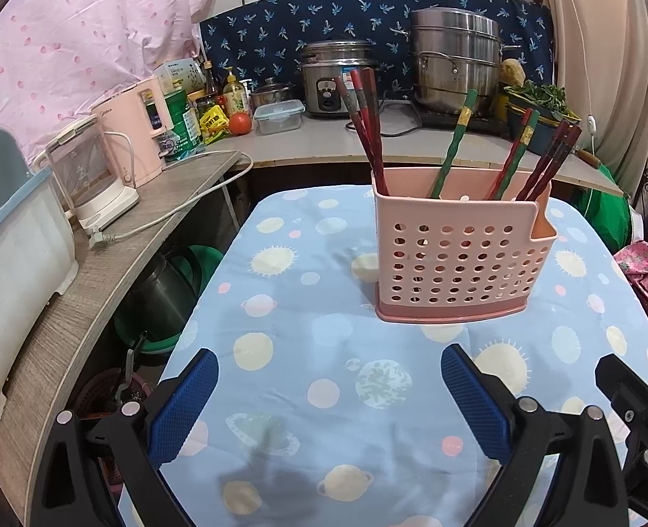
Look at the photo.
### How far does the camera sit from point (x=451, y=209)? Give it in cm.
It's 18.7 cm away.

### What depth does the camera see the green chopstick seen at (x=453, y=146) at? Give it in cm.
Estimated at 21.3 cm.

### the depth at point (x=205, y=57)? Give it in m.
Looks like 0.881 m.

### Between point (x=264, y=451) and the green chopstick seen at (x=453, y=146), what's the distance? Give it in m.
About 0.318 m, straight-line.

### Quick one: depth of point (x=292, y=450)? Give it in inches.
Estimated at 7.8 in.

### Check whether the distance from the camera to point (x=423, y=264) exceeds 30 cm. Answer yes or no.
no

